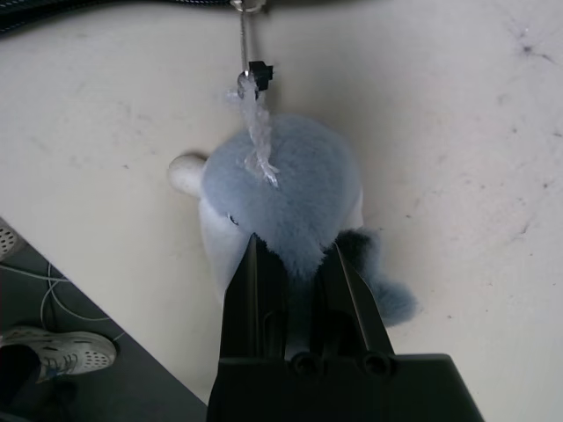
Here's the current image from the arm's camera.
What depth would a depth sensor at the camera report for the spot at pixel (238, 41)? 15.8 cm
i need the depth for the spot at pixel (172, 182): 17.4 cm
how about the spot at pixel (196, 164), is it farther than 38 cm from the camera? nope
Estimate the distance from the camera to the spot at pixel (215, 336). 22.8 cm
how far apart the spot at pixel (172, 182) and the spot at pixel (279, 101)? 6.6 cm
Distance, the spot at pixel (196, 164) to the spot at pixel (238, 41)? 6.0 cm
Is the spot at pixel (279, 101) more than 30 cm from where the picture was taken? nope
